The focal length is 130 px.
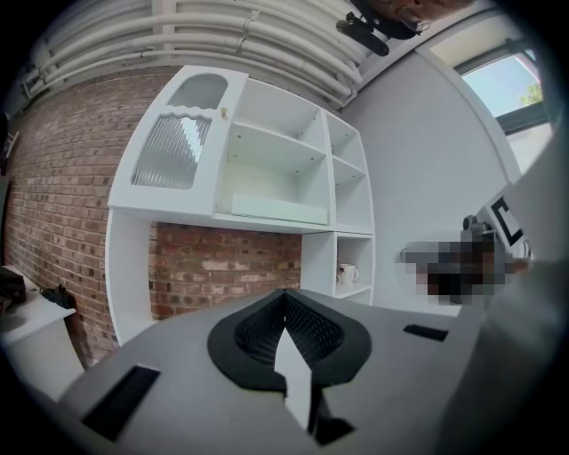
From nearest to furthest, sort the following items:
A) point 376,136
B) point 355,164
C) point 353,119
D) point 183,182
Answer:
point 183,182, point 355,164, point 376,136, point 353,119

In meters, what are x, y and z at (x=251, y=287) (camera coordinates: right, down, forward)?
(-0.167, 0.309, 0.632)

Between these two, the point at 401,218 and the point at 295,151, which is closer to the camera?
the point at 295,151

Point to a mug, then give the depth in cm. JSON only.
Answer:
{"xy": [348, 274], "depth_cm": 59.9}

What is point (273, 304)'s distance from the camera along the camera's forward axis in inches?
3.32

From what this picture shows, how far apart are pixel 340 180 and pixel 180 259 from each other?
3.030ft

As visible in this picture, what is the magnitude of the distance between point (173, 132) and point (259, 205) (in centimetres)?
33.8

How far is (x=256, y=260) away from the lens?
65.8cm

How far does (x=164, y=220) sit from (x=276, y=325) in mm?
596

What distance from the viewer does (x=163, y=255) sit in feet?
1.56

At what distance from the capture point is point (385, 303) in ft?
2.39

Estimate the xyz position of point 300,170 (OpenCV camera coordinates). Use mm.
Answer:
(85, -286, 650)

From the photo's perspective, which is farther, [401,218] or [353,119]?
[353,119]

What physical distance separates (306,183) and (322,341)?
0.66 metres

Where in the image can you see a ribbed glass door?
(177, 148)

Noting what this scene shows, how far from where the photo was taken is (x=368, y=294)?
557mm

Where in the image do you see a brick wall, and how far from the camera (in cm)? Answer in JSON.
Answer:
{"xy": [222, 266], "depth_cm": 58.7}

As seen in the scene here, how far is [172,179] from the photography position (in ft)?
0.89

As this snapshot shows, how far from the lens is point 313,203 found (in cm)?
57.8

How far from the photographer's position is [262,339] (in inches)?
2.67
